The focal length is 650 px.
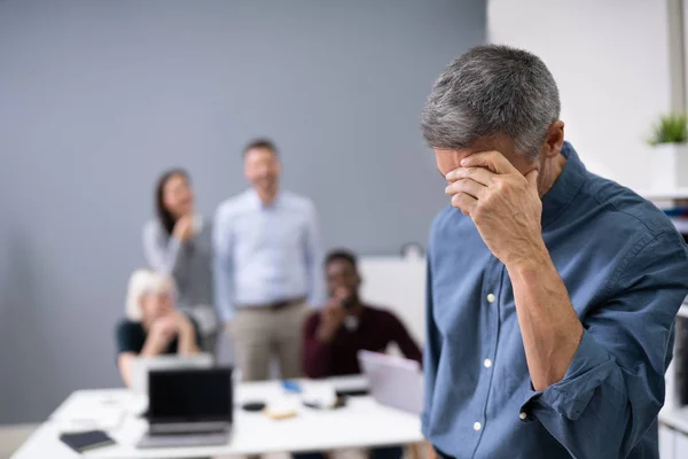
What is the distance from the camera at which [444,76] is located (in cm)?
94

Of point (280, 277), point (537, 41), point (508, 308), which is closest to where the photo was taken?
point (508, 308)

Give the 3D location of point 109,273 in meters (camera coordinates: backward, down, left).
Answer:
(-4.37, 0.30, 1.59)

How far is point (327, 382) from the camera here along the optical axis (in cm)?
283

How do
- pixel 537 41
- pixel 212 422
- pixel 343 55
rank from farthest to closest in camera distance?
pixel 343 55 → pixel 212 422 → pixel 537 41

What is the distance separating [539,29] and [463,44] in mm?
2846

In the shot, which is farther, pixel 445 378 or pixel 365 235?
pixel 365 235

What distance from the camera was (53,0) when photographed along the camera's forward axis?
428 centimetres

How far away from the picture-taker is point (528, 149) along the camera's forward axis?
2.99ft

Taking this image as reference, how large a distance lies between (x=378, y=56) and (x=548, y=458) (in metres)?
3.95

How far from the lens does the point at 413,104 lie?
469 cm

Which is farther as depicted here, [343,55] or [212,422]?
[343,55]

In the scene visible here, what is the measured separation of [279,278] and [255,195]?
0.53 meters

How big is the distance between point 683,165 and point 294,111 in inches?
106

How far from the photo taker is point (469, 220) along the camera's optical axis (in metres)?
1.24

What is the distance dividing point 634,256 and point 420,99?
3.85 meters

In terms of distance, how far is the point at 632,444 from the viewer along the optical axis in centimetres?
90

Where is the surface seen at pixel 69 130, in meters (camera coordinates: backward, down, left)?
(-4.33, -0.67, 1.84)

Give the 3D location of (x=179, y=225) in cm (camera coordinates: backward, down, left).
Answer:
(-371, -2, 95)

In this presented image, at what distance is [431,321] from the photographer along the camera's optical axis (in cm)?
138

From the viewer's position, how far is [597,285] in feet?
3.03

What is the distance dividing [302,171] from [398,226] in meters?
0.80

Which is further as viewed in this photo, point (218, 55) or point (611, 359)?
point (218, 55)
